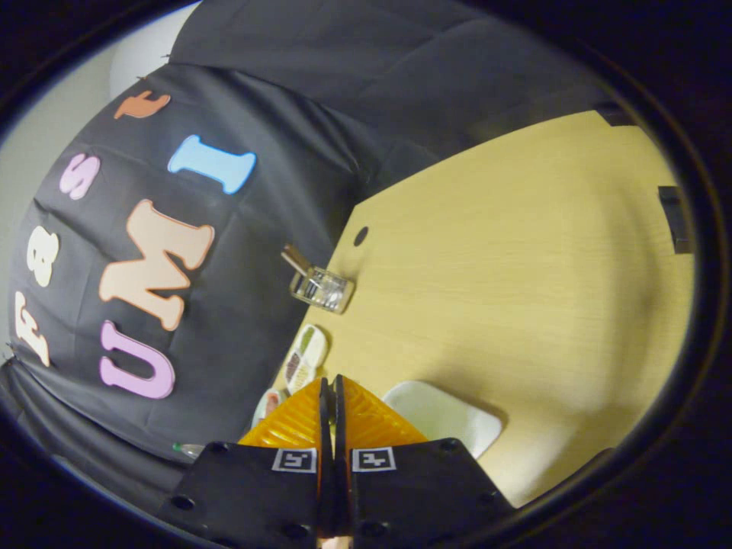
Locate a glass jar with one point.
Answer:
(321, 287)

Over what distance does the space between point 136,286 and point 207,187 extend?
43.0cm

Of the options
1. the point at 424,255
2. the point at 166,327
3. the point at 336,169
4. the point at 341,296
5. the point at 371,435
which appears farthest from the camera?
the point at 336,169

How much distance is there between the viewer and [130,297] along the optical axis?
1.670 feet

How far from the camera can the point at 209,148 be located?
62.7 cm

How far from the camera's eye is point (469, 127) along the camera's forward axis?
603 millimetres

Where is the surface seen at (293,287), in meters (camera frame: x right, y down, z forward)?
(-0.152, 0.032, 0.507)

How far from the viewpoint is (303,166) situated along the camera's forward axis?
2.388 ft

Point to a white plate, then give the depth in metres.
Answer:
[444,415], 0.179 metres

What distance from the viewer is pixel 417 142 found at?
782 mm

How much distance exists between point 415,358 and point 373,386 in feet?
0.27

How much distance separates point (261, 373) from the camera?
71.1cm

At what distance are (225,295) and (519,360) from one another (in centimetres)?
74.9

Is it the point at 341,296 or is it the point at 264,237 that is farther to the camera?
the point at 264,237

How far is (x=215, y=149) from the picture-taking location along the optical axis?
0.64 m

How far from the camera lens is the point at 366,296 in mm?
441

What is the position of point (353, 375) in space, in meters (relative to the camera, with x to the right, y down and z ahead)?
(-0.016, 0.178, 0.357)

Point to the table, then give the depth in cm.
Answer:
[528,266], 20.2 cm

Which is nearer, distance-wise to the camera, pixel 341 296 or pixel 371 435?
pixel 371 435

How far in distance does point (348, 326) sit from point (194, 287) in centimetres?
52.1
